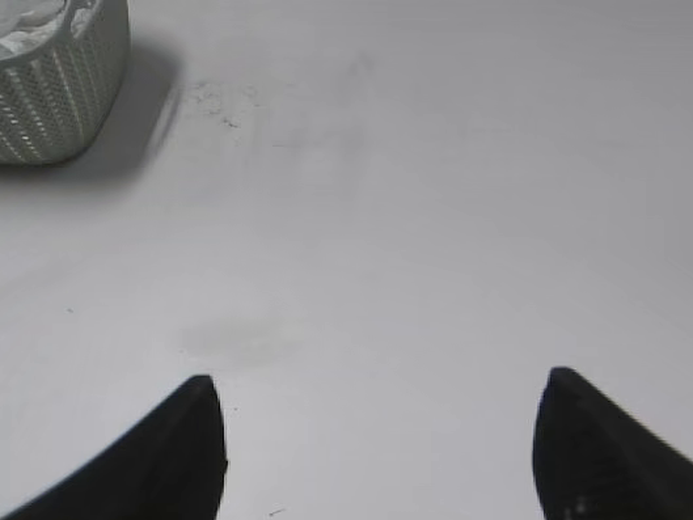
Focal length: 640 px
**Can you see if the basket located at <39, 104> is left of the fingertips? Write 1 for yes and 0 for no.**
1

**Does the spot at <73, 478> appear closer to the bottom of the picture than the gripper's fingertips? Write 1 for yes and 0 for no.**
1

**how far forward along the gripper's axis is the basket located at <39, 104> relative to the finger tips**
roughly 26.2 centimetres

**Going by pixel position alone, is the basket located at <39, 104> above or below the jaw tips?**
above

